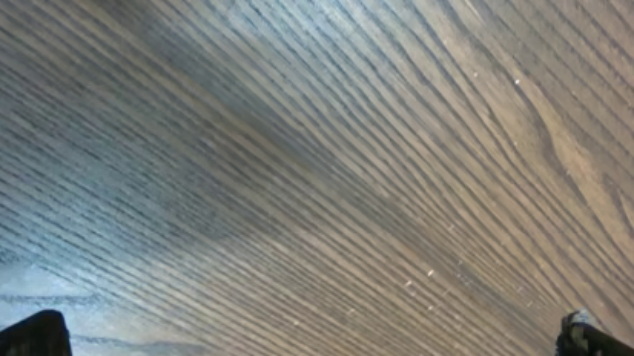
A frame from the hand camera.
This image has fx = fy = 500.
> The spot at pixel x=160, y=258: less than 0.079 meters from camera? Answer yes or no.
no
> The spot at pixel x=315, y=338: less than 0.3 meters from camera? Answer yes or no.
yes
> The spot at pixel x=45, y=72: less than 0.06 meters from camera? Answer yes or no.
no
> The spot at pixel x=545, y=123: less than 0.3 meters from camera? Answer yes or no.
yes
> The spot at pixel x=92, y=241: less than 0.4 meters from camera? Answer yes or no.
yes
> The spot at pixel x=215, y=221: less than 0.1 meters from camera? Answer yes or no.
no
